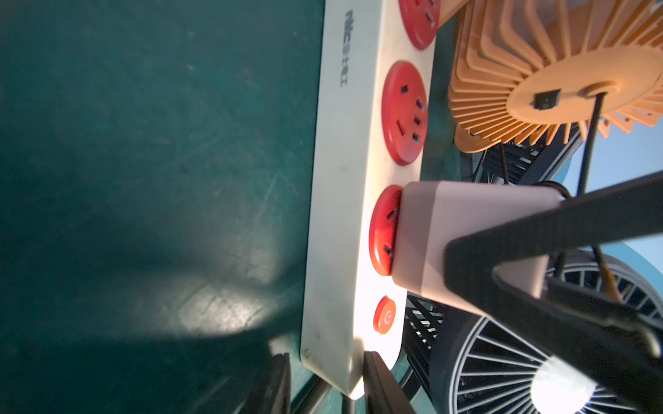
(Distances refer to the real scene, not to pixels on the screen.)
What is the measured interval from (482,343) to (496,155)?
200 millimetres

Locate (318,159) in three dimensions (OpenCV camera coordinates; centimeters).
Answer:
(-0.4, -2.0, 9.1)

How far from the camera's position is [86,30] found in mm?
46

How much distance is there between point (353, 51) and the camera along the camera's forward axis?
7.8cm

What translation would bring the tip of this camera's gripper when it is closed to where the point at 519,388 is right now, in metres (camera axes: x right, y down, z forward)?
(0.091, 0.028, 0.015)

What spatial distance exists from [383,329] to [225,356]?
6.0 cm

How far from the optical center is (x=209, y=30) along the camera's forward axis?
2.41 inches

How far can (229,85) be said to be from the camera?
0.067 metres

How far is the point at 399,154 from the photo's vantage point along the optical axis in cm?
8.3

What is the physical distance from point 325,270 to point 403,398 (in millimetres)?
44

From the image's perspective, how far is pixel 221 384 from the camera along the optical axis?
0.256 feet

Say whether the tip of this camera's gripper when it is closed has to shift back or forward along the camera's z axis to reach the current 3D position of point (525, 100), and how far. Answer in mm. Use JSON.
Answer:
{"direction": "forward", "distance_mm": 28}

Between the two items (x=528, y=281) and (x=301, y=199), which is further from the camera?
(x=301, y=199)

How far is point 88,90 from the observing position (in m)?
0.047

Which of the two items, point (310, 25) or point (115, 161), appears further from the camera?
point (310, 25)

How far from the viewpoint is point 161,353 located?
0.210 feet

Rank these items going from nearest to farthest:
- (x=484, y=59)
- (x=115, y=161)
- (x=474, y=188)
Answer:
(x=115, y=161), (x=474, y=188), (x=484, y=59)

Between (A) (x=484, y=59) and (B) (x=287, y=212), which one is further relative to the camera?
(A) (x=484, y=59)

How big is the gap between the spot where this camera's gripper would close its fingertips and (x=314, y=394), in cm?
3.5

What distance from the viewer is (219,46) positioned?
6.3 cm

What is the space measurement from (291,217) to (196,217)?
0.034 meters

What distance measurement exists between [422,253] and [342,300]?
33mm

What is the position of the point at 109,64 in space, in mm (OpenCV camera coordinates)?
(-46, -30, 49)

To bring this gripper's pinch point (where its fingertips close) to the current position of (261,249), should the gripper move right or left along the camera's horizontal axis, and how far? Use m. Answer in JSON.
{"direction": "left", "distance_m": 0.024}

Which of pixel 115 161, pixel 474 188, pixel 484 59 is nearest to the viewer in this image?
pixel 115 161

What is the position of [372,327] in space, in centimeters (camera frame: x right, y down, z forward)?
(1.7, 4.2, 9.1)
